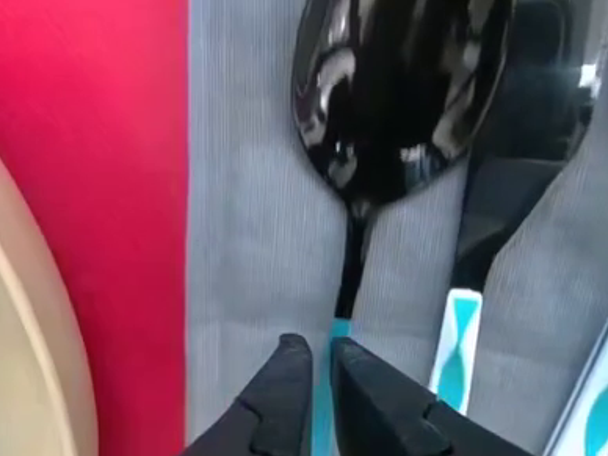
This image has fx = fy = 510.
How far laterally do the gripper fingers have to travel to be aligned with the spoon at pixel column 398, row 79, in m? For the fingers to line up with the spoon at pixel column 398, row 79, the hand should shift 0.011 metres to the right.
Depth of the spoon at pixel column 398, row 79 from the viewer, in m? The spoon at pixel column 398, row 79 sits 0.091 metres from the camera.
